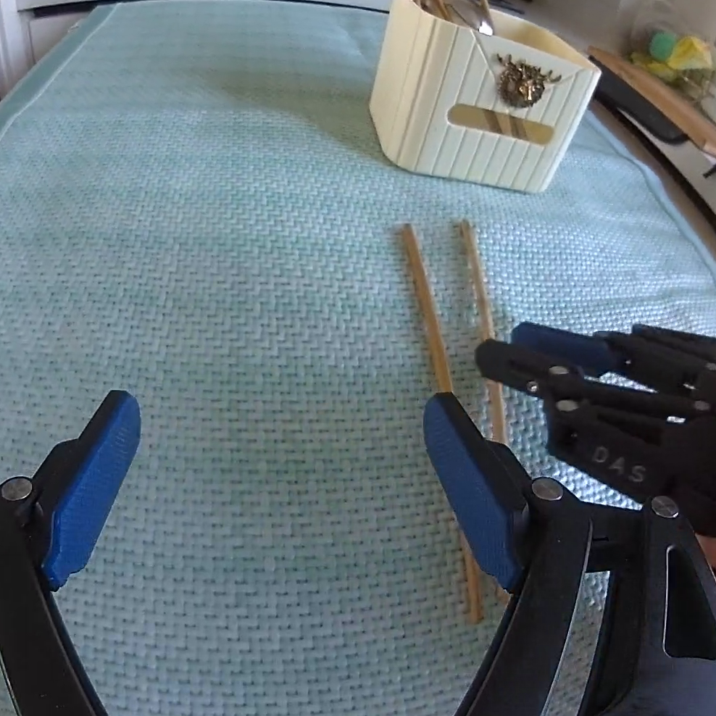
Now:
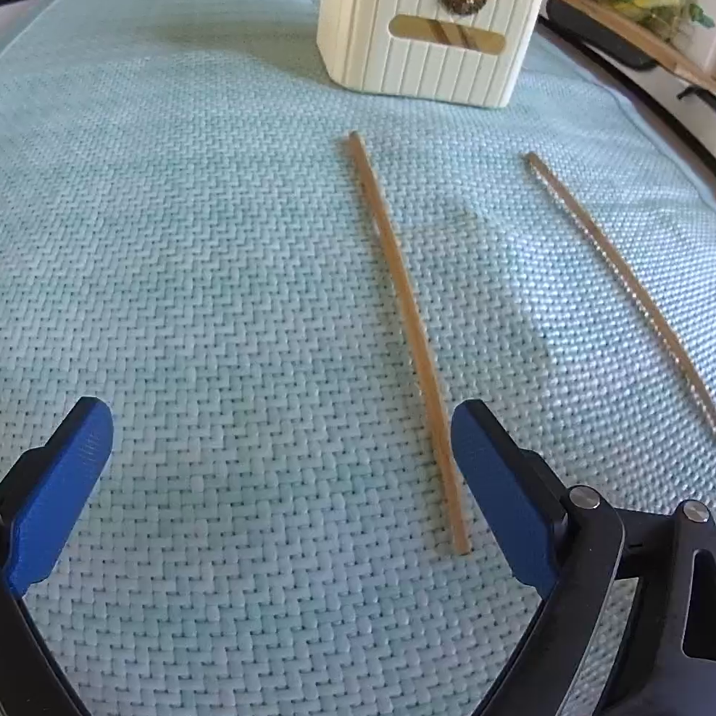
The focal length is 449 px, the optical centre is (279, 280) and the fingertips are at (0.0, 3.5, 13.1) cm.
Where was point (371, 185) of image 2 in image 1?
[422, 282]
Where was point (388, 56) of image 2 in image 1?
[442, 141]
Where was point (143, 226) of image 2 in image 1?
[211, 312]
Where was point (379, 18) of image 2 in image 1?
[439, 105]
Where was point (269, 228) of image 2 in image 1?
[331, 325]
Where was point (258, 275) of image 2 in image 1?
[319, 374]
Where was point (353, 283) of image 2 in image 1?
[403, 385]
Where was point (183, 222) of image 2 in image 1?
[250, 312]
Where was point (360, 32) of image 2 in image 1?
[419, 116]
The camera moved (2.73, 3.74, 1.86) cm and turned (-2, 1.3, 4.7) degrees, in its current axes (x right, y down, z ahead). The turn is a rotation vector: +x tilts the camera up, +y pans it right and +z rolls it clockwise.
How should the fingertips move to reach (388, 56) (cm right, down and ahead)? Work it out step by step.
Same point in image 1: (442, 141)
Lens distortion: too large to triangulate
Estimated depth: about 28.8 cm
Right of the camera: about 7.9 cm
Down from the camera: about -16.1 cm
From the fingertips = (right, down, depth) - fingertips = (7.9, -16.1, 28.8) - (0.0, 3.5, 13.1) = (7.9, -19.6, 15.7) cm
Between the fingers? no
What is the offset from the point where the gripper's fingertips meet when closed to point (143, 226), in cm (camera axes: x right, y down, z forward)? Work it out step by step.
Same point in image 1: (211, 312)
Lens distortion: small
Without the rotation = (211, 312) rotated by (2, -1.3, -4.7) degrees = (203, 302)
Disparity in y = 302 - 226 = 76 px
Pixels from centre = 302 - 280 = 22 px
Depth = (focal length * move down - pixels from centre * move ahead) / disparity = (449 * 3.74 - 22 * 1.86) / 76 = (1679.26 - 40.92) / 76 = 1638.34 / 76 = 21.6 cm
Right of the camera: about -6.8 cm
Down from the camera: about -2.7 cm
From the fingertips = (right, down, depth) - fingertips = (-6.8, -2.7, 21.6) - (0.0, 3.5, 13.1) = (-6.8, -6.2, 8.5) cm
Between the fingers? no
